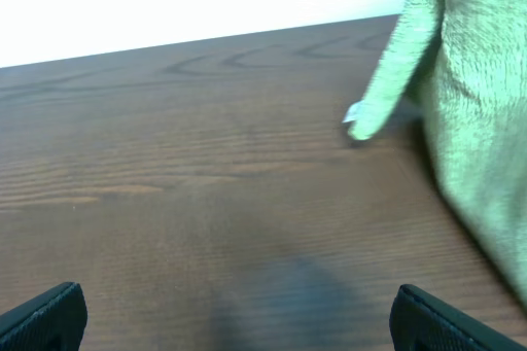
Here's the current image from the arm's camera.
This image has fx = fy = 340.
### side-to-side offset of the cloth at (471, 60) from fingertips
16.4 centimeters right

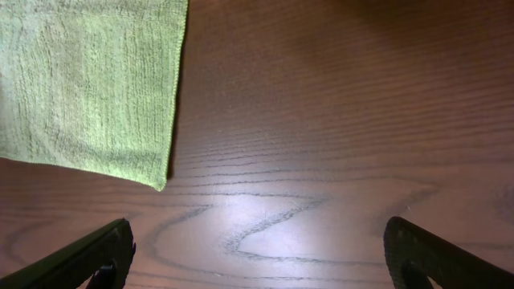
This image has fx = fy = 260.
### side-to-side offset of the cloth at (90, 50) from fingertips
15.6 centimeters left

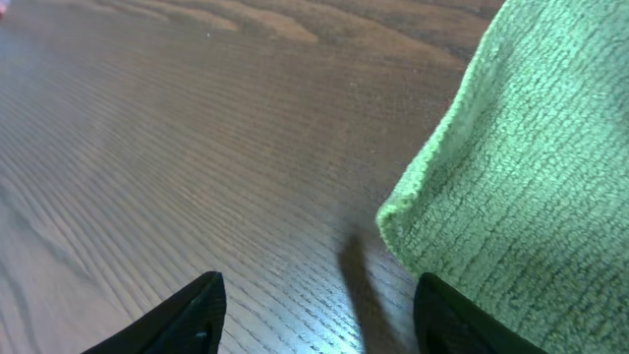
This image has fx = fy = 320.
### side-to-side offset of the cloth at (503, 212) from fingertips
6.5 centimeters right

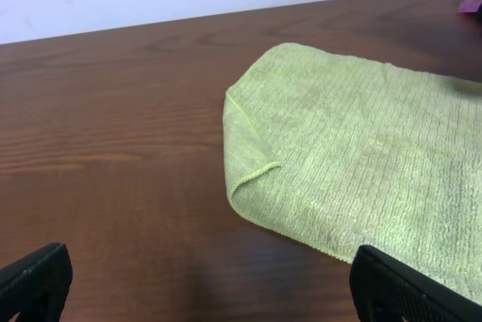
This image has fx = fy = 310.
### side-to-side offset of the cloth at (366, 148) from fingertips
15.7 centimeters right

